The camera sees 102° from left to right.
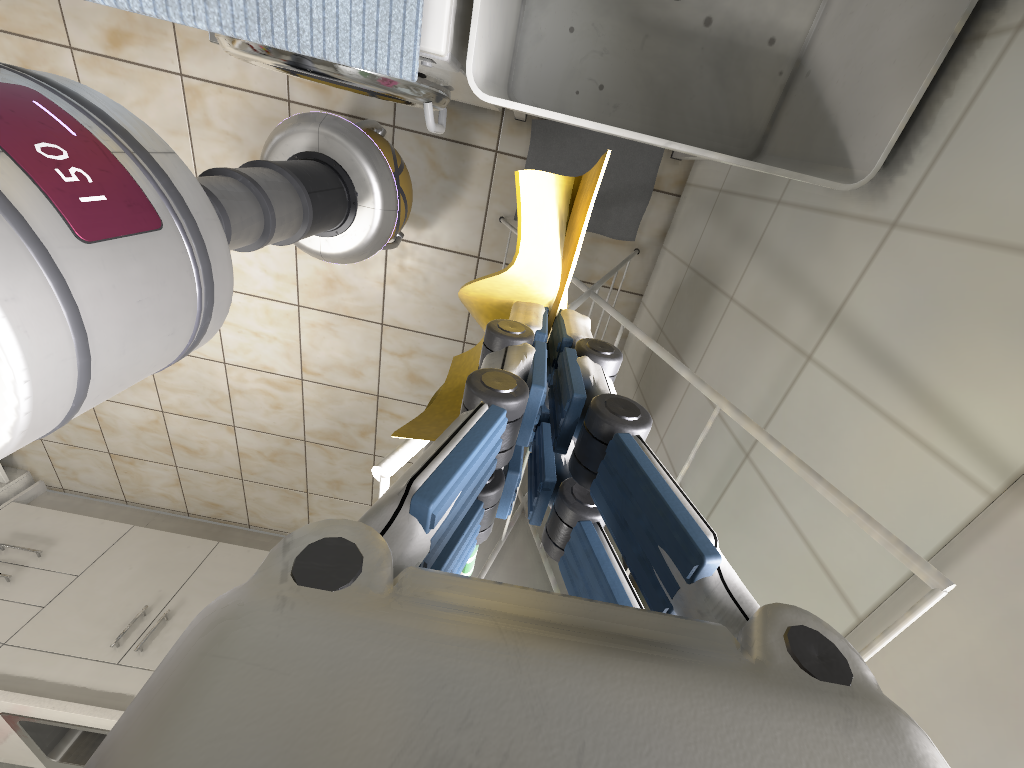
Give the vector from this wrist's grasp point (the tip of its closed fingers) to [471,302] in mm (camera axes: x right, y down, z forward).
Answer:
(-25, -31, 10)

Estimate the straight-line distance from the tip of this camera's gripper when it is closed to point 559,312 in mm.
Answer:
27

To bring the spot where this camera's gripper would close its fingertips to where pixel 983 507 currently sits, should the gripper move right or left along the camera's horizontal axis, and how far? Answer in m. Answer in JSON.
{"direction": "right", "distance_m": 0.430}

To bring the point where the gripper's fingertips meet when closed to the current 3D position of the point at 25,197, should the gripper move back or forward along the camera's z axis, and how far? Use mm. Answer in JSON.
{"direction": "forward", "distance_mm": 172}

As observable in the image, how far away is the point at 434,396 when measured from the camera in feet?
0.774

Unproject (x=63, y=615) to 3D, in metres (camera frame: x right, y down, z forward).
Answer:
(-1.852, 0.956, 1.700)

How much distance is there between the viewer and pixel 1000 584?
36.1 centimetres

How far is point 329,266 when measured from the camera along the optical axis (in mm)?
1532

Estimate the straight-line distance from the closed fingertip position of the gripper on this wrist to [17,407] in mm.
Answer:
450

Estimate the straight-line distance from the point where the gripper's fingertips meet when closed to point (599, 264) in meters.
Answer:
1.417

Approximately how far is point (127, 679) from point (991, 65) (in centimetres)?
272.6

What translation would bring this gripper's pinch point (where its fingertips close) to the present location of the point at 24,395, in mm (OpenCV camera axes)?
(-401, 9, 183)

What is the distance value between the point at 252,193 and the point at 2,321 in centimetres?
52.4

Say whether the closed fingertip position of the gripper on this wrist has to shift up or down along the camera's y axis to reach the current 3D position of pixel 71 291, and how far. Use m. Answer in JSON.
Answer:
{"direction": "up", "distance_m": 0.077}

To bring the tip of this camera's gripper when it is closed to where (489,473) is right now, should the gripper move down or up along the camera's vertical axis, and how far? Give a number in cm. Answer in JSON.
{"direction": "down", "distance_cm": 2.0}

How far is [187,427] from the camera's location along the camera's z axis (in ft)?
6.405

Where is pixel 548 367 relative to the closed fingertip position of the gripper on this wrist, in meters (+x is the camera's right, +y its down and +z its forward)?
(0.003, -0.006, -0.008)

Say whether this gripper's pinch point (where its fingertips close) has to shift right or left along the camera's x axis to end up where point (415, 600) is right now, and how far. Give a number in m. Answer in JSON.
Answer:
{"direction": "left", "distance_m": 0.020}

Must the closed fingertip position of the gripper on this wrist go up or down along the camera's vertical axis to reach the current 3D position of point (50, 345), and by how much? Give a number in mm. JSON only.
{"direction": "up", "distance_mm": 31}

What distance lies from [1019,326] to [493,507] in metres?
0.562
